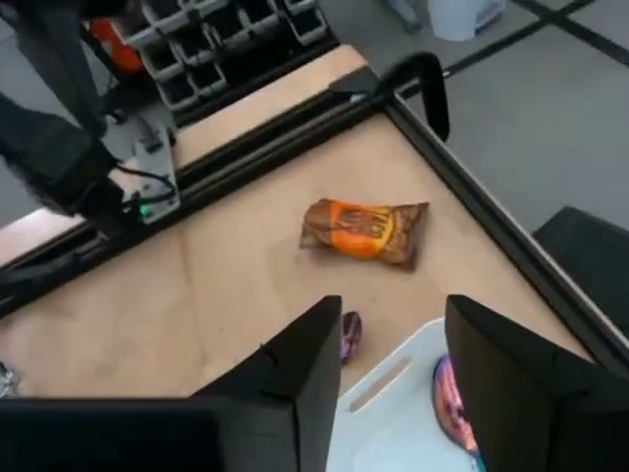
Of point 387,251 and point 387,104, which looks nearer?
point 387,251

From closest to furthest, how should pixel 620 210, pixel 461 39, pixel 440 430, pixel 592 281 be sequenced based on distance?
pixel 440 430, pixel 592 281, pixel 620 210, pixel 461 39

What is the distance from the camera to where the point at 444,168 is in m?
0.434

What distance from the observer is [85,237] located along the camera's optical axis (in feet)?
1.907

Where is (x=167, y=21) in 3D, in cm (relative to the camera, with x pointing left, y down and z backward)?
(62.6, -91.8, -186.5)

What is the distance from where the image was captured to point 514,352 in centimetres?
6.9

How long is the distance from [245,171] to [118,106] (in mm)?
2352

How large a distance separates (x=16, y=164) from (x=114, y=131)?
2.233m

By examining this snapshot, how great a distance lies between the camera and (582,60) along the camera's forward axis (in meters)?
1.624

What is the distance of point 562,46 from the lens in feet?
5.617

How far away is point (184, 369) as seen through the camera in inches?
16.82

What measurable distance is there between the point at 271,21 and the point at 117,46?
0.882m

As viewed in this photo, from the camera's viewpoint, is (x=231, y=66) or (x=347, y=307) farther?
(x=231, y=66)

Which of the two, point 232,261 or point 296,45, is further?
point 296,45

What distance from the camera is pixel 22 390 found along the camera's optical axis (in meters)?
0.489

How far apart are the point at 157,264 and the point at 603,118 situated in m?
1.595

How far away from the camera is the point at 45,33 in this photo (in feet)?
0.654

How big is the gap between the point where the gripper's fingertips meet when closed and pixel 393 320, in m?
0.276

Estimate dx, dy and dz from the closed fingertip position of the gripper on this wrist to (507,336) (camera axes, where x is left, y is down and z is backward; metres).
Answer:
(-0.016, 0.000, 0.031)

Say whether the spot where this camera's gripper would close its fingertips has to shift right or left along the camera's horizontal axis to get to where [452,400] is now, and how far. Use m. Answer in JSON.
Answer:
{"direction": "right", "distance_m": 0.079}

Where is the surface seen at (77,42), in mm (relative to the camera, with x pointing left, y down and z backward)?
(109, -90, -206)

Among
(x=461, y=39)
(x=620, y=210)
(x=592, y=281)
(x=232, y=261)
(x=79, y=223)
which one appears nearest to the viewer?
(x=232, y=261)

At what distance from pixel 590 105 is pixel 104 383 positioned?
5.710 feet

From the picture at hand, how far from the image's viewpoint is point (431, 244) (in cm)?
40.2

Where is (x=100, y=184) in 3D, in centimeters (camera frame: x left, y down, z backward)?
(24.4, -5.9, -50.6)

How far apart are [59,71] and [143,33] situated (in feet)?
6.382

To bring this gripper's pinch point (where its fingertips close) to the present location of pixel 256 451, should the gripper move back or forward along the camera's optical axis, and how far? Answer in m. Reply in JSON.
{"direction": "back", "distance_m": 0.065}
